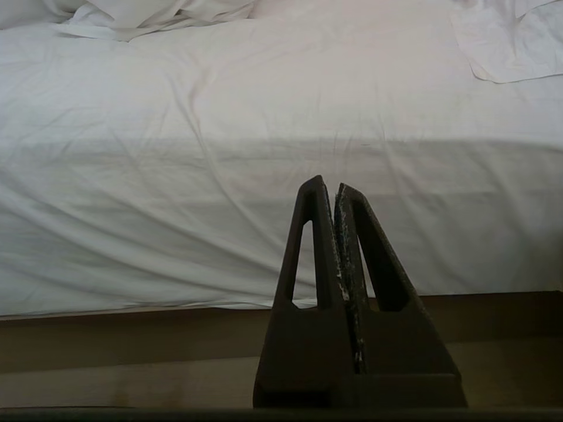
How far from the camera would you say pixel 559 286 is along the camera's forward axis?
1.604 feet

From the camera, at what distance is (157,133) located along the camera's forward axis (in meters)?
0.375

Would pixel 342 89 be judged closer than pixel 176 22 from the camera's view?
Yes

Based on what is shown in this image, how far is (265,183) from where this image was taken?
1.238ft

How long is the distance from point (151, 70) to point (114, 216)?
16.4cm

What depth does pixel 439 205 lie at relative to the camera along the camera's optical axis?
1.259 feet

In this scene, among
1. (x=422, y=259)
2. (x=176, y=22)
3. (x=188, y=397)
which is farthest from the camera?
(x=188, y=397)

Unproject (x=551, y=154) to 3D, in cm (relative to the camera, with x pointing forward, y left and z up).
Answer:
(35.5, -26.4, 5.6)

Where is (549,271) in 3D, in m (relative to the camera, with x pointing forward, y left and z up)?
(0.460, -0.340, -0.077)

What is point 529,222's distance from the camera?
400mm

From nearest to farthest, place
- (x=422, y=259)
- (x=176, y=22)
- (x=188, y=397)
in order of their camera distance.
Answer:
(x=422, y=259)
(x=176, y=22)
(x=188, y=397)

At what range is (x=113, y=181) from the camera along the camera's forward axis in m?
0.388

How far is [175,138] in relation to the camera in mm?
372

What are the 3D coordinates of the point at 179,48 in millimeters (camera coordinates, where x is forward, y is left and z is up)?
(474, 124, 199)

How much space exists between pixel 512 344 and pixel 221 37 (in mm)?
727

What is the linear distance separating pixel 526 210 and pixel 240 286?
0.333 meters

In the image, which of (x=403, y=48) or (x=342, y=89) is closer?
(x=342, y=89)

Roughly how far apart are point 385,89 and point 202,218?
0.230 meters

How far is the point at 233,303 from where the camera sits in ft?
1.610

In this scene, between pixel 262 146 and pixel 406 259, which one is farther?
pixel 406 259

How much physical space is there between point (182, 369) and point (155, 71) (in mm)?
564

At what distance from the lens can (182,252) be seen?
43.1 centimetres

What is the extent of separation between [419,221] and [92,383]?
2.270ft
